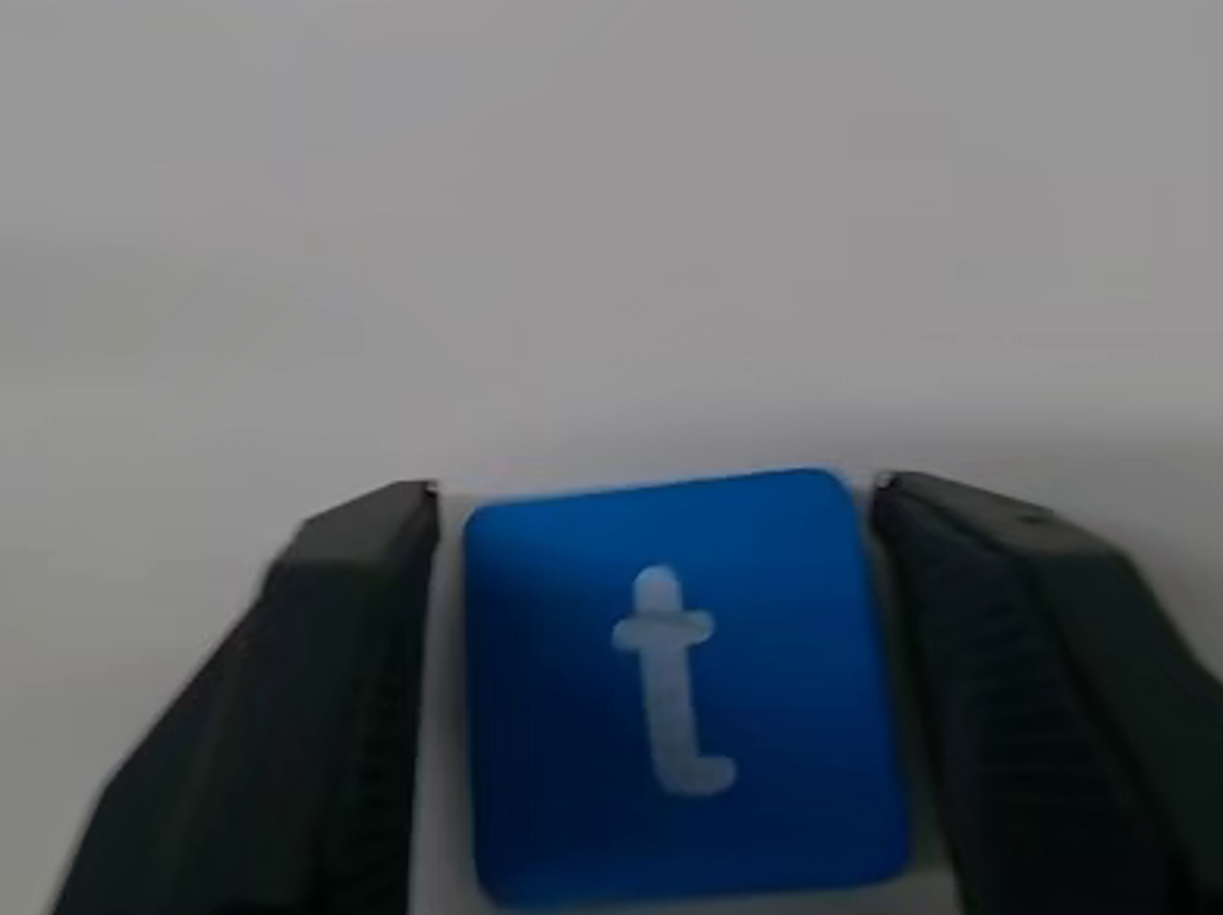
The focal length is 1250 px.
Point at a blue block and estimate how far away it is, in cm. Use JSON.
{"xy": [680, 696], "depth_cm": 9.9}
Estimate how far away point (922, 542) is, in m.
0.095
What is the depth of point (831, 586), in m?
0.100
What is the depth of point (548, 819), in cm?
9.7
